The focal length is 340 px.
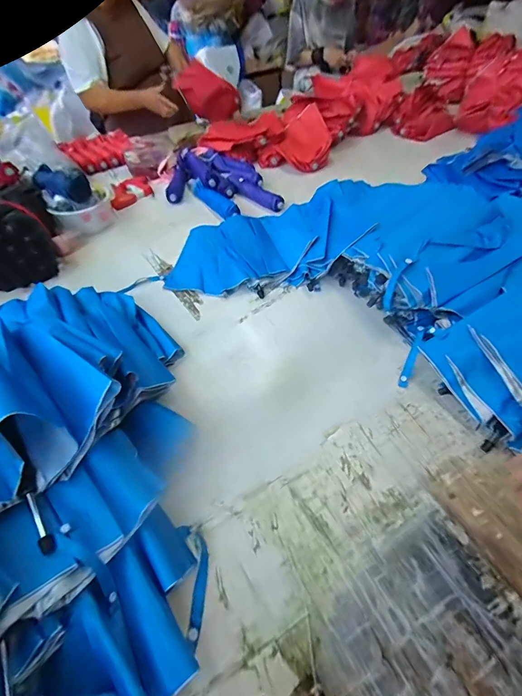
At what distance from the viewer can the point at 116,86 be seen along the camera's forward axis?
4.701ft

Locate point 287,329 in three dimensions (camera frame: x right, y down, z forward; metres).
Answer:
(0.059, -0.040, 0.741)

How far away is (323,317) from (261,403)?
271 mm

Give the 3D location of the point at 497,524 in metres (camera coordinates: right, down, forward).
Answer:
(0.338, 0.252, 0.484)

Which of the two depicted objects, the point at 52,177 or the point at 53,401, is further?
the point at 52,177

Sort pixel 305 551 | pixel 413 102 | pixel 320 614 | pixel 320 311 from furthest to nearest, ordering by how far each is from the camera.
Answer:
pixel 413 102 → pixel 320 311 → pixel 305 551 → pixel 320 614

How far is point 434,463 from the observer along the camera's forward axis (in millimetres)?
547

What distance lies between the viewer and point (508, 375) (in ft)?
1.845

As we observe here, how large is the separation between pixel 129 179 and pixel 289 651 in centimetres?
138.0

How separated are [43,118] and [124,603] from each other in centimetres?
249.9

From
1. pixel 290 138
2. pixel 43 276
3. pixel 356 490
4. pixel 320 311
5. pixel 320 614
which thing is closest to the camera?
pixel 320 614

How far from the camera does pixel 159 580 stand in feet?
1.403

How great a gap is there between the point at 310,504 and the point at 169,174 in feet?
3.998

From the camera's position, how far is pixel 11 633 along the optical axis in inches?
14.08

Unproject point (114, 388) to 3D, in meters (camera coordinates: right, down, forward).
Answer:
(-0.208, 0.058, 0.481)

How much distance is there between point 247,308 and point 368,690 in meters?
0.643

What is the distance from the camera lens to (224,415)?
592mm

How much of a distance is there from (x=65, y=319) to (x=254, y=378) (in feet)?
1.244

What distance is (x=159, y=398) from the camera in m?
0.622

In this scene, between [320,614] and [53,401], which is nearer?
[320,614]

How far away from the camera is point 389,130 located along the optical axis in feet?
4.898

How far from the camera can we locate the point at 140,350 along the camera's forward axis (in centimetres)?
65.7

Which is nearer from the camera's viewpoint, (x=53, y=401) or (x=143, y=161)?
(x=53, y=401)
